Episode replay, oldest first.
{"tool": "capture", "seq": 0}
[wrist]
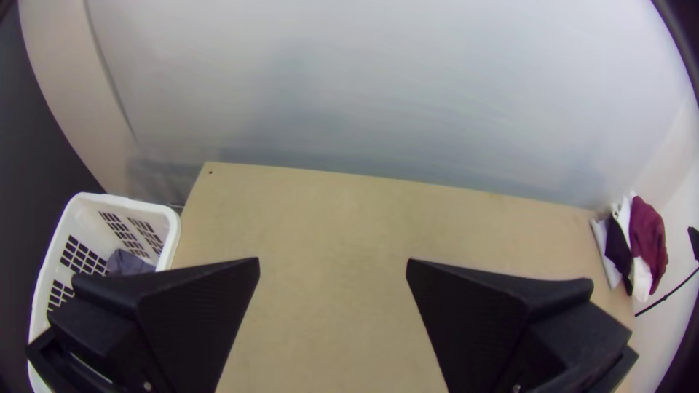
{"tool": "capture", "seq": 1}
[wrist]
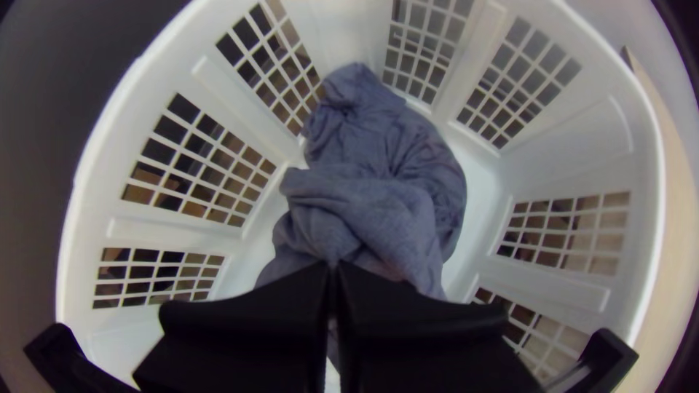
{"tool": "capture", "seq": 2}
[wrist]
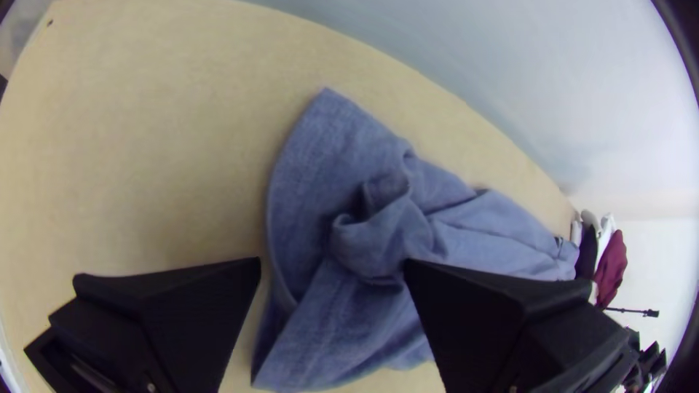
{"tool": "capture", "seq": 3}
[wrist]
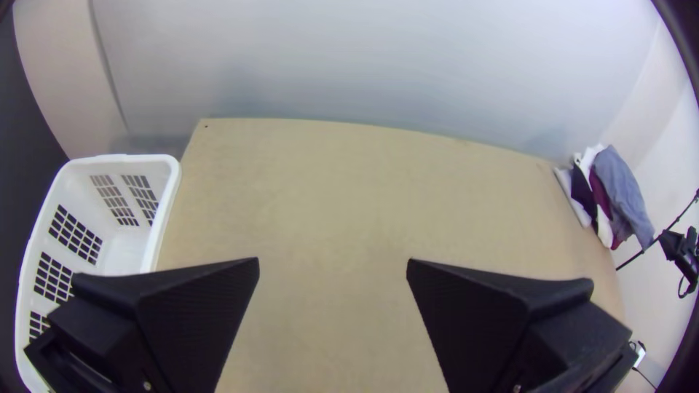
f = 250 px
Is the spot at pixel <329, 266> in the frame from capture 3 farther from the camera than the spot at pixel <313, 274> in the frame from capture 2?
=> Yes
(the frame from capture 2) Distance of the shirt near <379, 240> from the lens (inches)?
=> 4.5
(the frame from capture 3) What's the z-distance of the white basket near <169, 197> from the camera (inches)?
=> 13.6
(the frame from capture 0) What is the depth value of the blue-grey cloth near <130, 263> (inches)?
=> 20.2
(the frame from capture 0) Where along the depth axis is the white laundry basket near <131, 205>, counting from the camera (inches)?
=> 14.7
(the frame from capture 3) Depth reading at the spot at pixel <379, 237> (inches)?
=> 14.5
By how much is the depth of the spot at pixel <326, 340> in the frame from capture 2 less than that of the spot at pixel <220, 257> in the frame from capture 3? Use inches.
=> 8.0
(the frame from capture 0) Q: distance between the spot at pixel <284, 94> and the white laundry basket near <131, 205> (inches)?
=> 15.0
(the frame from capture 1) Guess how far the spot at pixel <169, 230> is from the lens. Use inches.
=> 8.7
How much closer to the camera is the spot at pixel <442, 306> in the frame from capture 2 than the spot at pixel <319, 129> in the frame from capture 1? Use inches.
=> 9.9
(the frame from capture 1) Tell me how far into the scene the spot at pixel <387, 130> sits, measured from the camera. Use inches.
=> 12.3
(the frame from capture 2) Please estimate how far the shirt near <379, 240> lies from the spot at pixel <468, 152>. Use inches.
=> 6.0
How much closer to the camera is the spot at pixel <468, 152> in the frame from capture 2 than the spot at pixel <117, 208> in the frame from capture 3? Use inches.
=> 10.5
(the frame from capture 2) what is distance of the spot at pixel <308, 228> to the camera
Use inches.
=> 4.7
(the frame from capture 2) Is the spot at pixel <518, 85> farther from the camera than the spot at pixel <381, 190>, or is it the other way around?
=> spot at pixel <518, 85>
